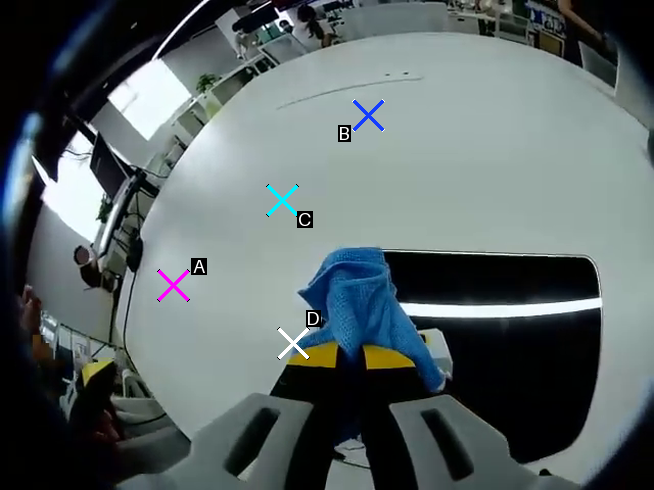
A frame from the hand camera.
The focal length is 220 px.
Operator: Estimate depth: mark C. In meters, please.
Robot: 0.223 m.
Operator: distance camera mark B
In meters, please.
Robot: 0.244 m.
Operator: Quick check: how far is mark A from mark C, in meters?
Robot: 0.214 m.
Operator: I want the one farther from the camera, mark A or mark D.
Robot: Mark A.
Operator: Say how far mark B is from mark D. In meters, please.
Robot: 0.276 m.
